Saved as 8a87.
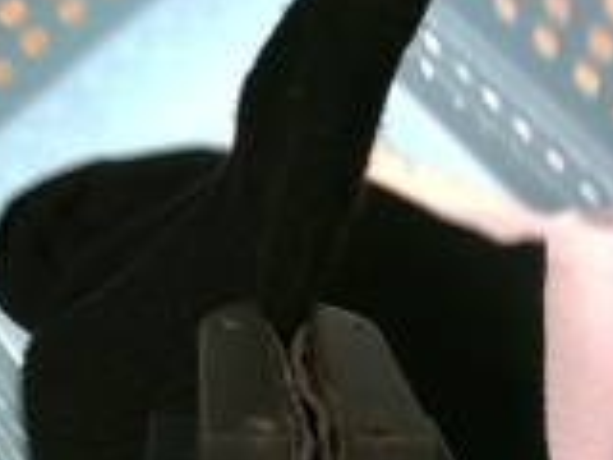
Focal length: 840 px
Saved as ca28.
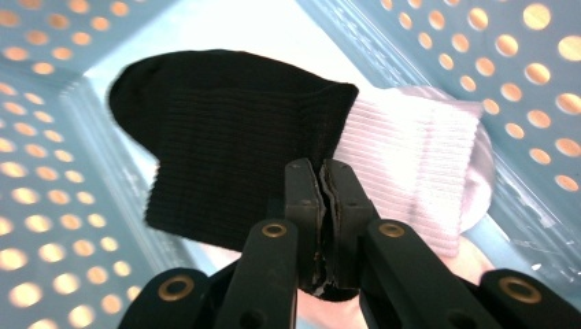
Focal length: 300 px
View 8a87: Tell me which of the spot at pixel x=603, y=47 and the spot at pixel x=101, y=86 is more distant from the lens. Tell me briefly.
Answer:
The spot at pixel x=101, y=86 is the farther one.
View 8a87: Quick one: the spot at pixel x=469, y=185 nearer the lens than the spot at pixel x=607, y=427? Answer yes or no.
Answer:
no
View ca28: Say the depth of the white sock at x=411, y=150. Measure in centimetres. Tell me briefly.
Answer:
The white sock at x=411, y=150 sits about 13.7 cm away.
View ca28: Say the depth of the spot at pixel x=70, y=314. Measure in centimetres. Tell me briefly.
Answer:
It's roughly 11.5 cm from the lens.
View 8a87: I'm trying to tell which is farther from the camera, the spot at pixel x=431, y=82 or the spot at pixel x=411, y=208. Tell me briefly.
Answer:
The spot at pixel x=431, y=82 is more distant.
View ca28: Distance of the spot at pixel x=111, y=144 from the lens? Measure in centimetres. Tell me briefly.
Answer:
Close to 18.9 cm.
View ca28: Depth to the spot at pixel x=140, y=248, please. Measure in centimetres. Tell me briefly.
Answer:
17.1 cm or so.
